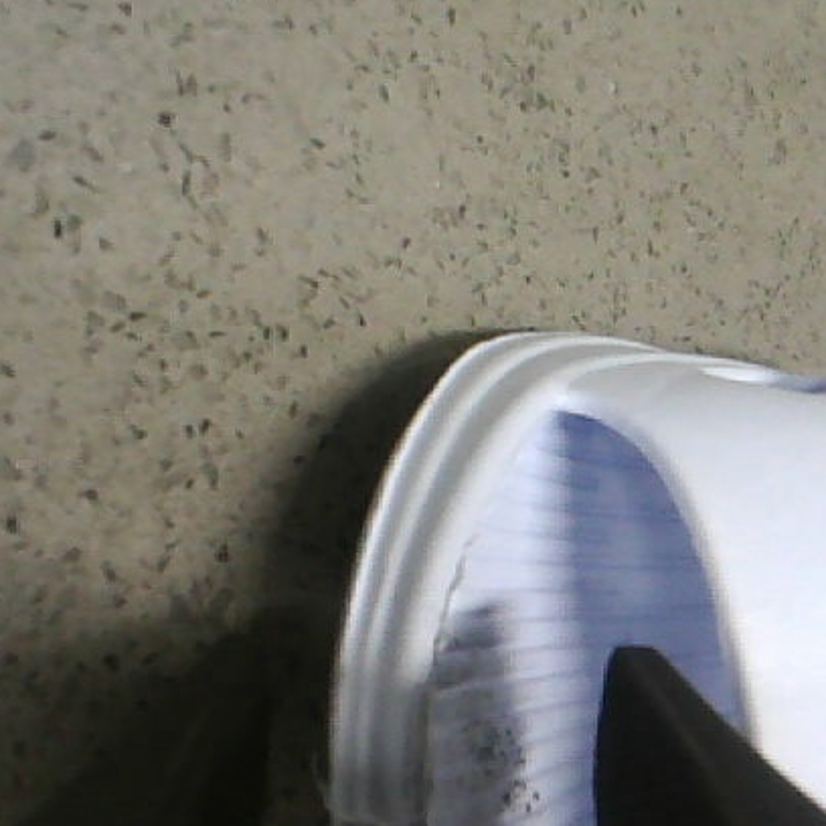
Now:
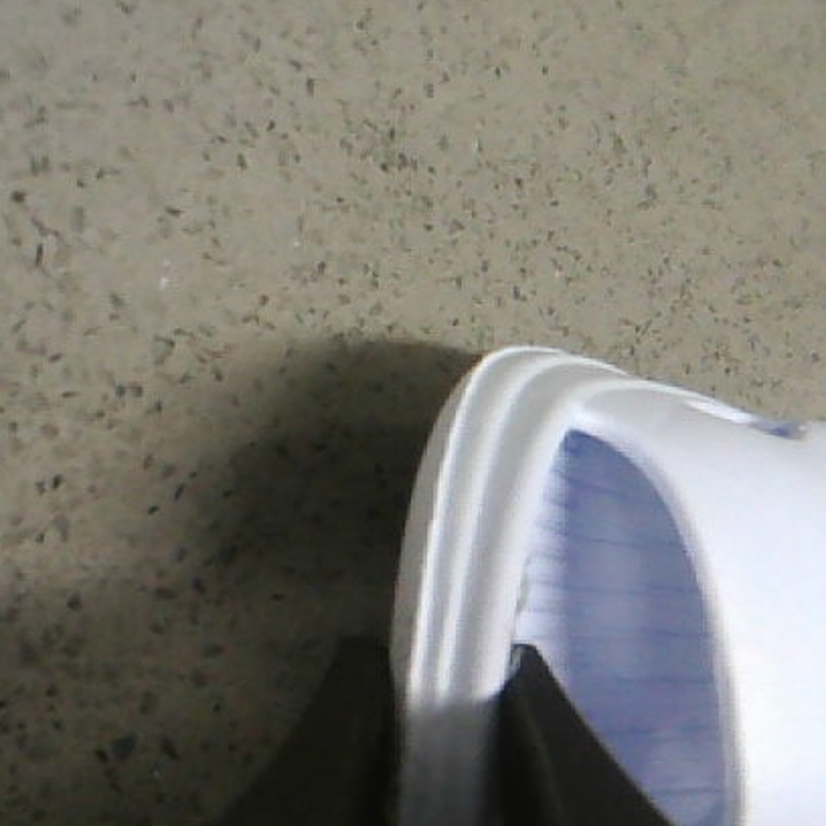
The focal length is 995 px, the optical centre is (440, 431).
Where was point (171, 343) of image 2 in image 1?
[315, 284]
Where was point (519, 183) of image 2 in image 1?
[654, 130]
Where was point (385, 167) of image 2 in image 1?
[524, 106]
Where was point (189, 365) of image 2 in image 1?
[333, 309]
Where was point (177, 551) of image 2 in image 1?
[322, 504]
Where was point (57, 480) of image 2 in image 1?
[206, 424]
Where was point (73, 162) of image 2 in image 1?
[219, 85]
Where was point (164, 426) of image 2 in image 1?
[310, 372]
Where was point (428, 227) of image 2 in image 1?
[565, 173]
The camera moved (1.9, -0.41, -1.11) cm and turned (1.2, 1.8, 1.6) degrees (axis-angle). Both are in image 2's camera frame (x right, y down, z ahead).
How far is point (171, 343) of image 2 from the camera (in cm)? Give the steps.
Same point in image 1: (315, 284)
Lens distortion: small
Without the rotation = (315, 284) rotated by (-1.2, -1.8, -1.6) degrees = (280, 309)
Disparity in x = 280 − 171 = 109 px
Pixels from centre = 280 − 440 = -160 px
Depth = (focal length × move right − pixels from centre × move ahead) / disparity = (995 × 1.9 − (-160) × (-1.11)) / 109 = (1890.5 − 177.6) / 109 = 1712.9 / 109 = 15.7 cm
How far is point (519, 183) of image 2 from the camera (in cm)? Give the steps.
Same point in image 1: (654, 130)
Lens distortion: small
Without the rotation = (654, 130) rotated by (-1.2, -1.8, -1.6) degrees = (612, 149)
Disparity in x = 612 − 519 = 93 px
Pixels from centre = 612 − 440 = 172 px
Depth = (focal length × move right − pixels from centre × move ahead) / disparity = (995 × 1.9 − 172 × (-1.11)) / 93 = (1890.5 − (-190.92)) / 93 = 2081.42 / 93 = 22.4 cm
